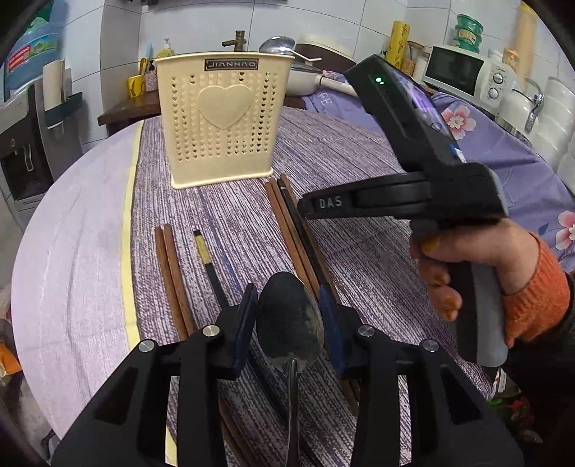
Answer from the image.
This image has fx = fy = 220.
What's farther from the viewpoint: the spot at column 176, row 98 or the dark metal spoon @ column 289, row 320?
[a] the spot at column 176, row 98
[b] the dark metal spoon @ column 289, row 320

[a]

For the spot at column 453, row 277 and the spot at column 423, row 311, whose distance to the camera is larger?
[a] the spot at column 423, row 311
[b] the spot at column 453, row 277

[a]

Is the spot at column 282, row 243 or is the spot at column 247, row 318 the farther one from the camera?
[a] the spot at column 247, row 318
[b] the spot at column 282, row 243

[b]

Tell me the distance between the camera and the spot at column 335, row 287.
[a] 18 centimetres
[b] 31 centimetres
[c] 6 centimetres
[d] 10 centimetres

[a]

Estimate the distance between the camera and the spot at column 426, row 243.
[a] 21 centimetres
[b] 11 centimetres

[b]

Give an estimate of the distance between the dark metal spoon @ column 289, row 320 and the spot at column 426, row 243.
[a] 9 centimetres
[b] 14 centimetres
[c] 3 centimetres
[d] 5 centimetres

[a]

